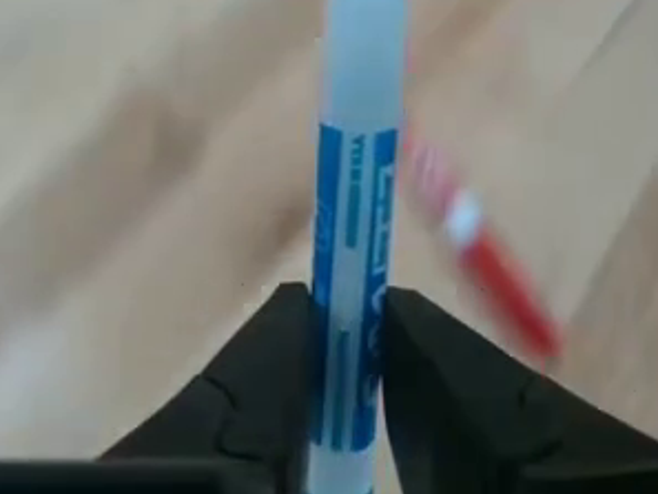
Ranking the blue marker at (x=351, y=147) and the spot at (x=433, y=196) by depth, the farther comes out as the spot at (x=433, y=196).
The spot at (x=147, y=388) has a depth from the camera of 21.0cm.
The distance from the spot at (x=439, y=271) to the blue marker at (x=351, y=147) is 16.3cm.
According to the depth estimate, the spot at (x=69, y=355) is 20.8cm from the camera.
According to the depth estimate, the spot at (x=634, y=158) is 28.7cm from the camera.
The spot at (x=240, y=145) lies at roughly 24.9cm from the camera.
